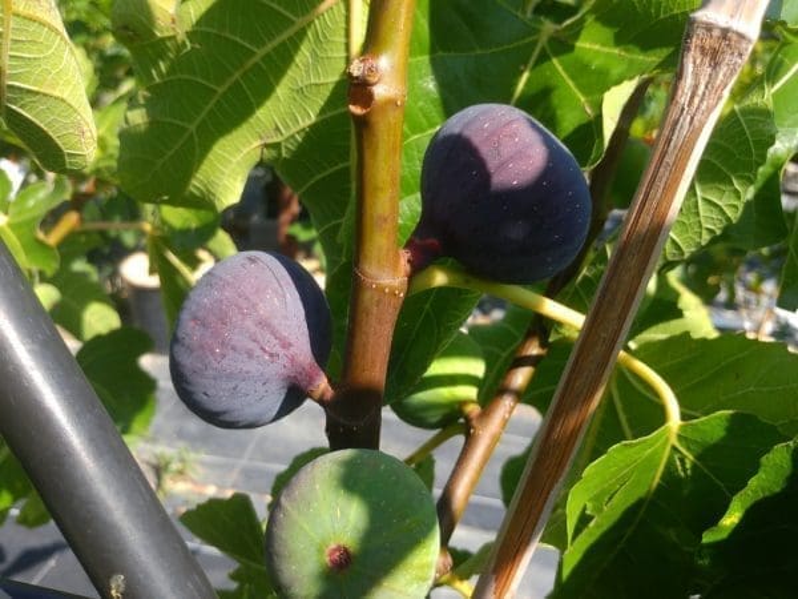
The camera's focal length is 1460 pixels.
- the spot at (713,25)-the dark purple ripe fig at pixel (500,197) closer to camera: the spot at (713,25)
- the thin green twig at pixel (549,313) depth estimate: 15.4 inches
- the dark purple ripe fig at pixel (500,197) → the thin green twig at pixel (549,313) length: 1.6 inches
